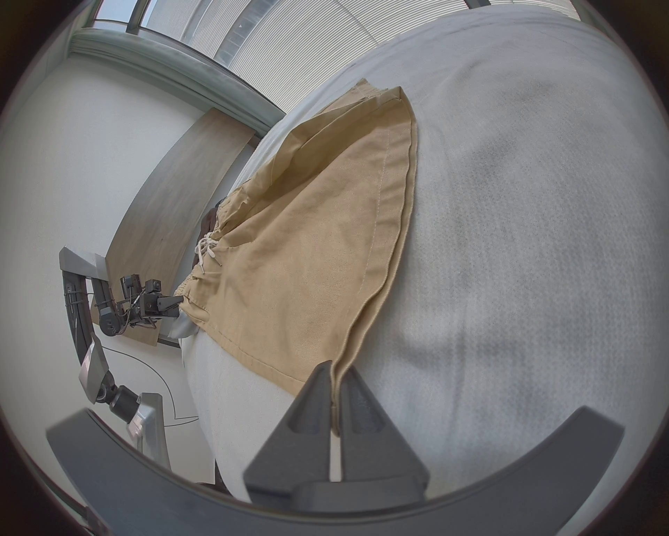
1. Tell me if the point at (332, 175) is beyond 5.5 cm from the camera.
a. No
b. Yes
b
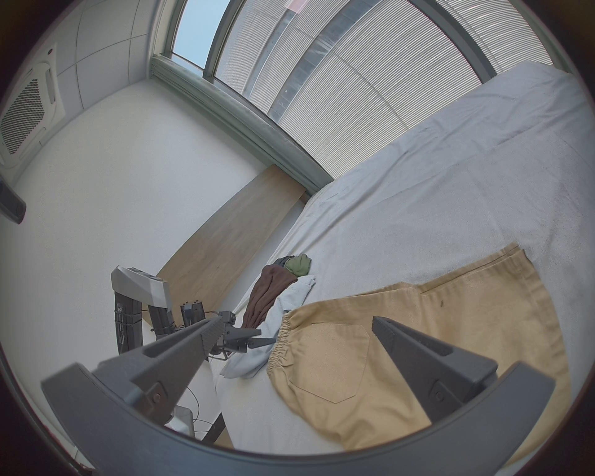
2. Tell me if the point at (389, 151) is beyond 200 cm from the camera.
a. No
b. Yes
a
